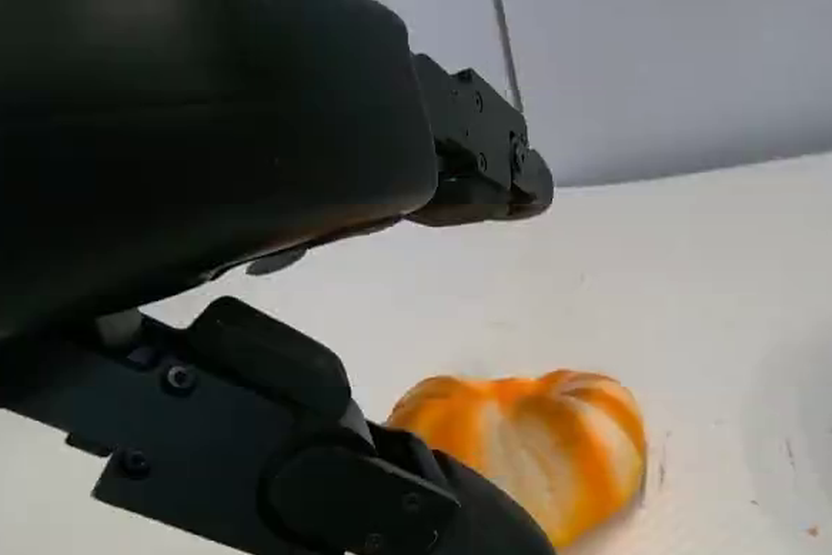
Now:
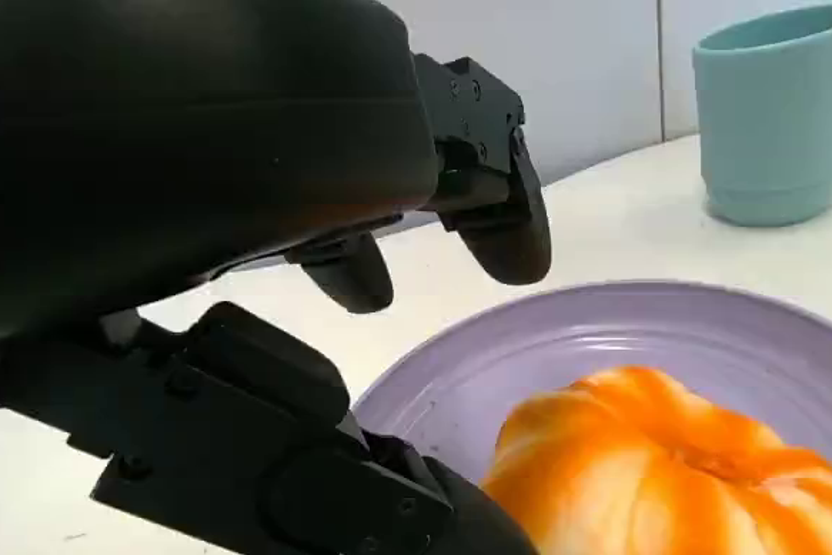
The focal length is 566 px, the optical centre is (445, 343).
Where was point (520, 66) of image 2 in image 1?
out of view
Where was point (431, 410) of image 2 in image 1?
out of view
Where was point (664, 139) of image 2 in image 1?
out of view
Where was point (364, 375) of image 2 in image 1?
[797, 313]
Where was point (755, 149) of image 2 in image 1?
out of view
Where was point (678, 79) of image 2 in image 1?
out of view
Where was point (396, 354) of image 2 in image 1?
[830, 296]
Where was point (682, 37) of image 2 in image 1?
out of view
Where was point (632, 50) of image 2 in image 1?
out of view
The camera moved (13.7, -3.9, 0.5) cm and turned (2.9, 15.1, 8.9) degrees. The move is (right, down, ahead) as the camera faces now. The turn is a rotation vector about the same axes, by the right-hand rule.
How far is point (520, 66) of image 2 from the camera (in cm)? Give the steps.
Match in image 1: out of view, so can't triangulate
Estimated depth ~ 41.8 cm
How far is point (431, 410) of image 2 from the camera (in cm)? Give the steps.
Match in image 1: out of view, so can't triangulate
Estimated depth ~ 25.5 cm
